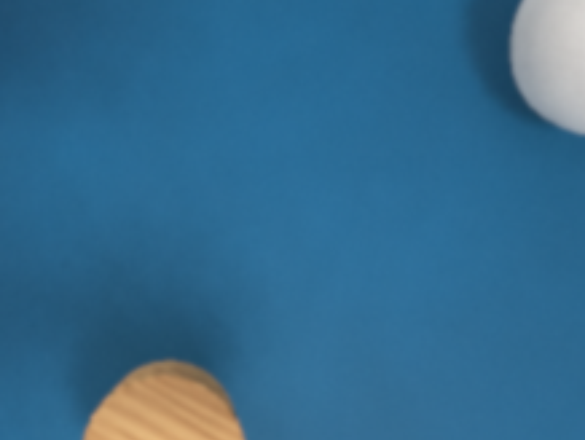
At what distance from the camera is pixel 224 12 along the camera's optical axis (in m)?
0.222

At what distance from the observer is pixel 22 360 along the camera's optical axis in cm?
19.7

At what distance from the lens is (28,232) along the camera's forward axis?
8.00 inches

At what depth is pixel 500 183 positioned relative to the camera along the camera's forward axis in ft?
0.751

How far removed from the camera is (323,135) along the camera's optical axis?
22.2 cm

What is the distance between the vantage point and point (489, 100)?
0.232 m

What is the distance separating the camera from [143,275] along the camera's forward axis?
207mm

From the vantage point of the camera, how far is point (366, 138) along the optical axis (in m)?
0.224

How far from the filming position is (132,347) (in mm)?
204

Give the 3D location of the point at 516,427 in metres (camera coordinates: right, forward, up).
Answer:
(0.073, 0.220, -0.069)
